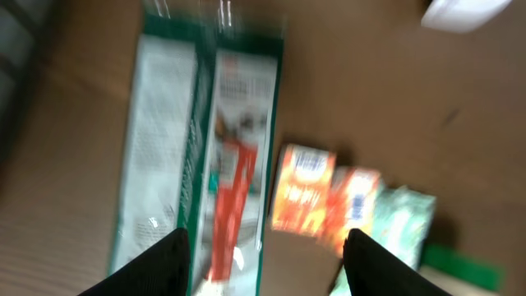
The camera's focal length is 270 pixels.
**Question:** What horizontal direction in the frame should the package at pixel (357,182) be shifted so that it lines up with the gripper?
**Answer:** left

**Question:** In this gripper-camera shot, is the orange packet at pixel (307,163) positioned more than 10 centimeters from the fingertips, measured point to point?
**Answer:** yes

